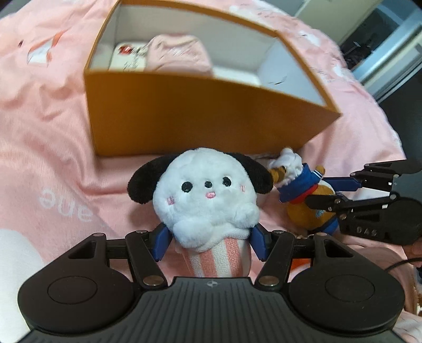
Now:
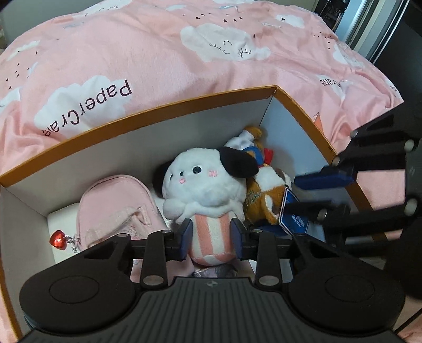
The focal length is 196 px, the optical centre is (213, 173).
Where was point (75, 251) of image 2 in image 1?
[137, 57]
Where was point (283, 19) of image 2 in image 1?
[304, 35]
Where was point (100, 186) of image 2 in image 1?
[173, 36]
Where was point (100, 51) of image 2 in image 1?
out of view
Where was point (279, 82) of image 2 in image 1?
[284, 54]
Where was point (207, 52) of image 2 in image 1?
hidden
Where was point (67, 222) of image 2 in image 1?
[138, 46]
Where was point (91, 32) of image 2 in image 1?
out of view
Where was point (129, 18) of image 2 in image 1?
out of view
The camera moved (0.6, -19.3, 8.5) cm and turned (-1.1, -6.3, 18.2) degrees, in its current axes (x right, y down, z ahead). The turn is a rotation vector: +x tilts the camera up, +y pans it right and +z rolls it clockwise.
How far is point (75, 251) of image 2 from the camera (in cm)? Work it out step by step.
Same point in image 1: (137, 57)
Lens distortion: too large to triangulate
Depth by eye ≈ 13.5 cm
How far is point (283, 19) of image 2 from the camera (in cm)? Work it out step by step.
Same point in image 1: (304, 35)
Lens distortion: too large to triangulate
Depth by eye ≈ 53.1 cm
